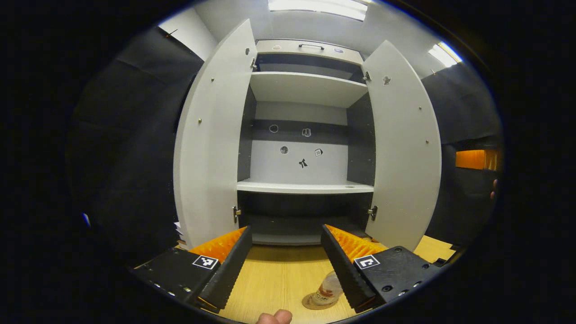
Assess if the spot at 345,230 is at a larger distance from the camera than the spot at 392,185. Yep
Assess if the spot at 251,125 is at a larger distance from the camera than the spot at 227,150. Yep
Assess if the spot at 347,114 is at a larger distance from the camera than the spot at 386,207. Yep
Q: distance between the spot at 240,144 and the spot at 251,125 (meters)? 0.183
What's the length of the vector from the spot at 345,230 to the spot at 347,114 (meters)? 0.614
